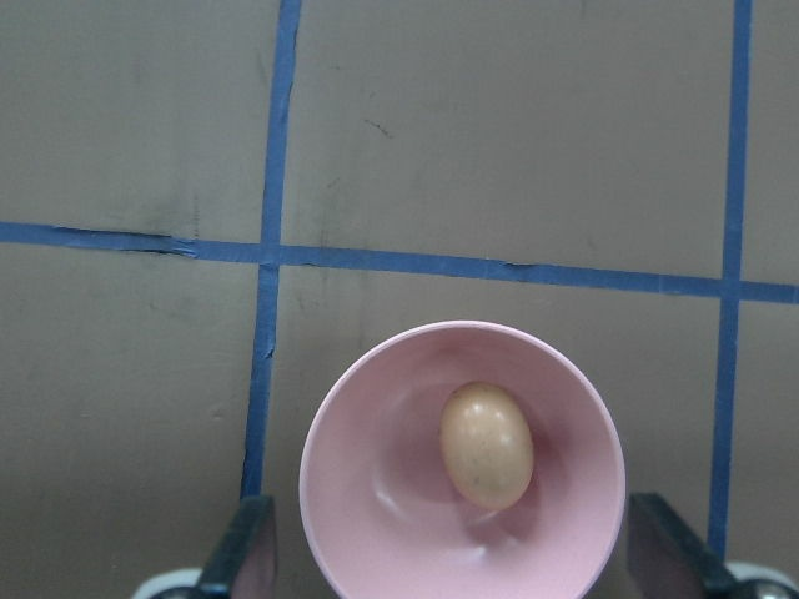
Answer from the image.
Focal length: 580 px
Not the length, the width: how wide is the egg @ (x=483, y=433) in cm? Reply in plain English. roughly 4.2 cm
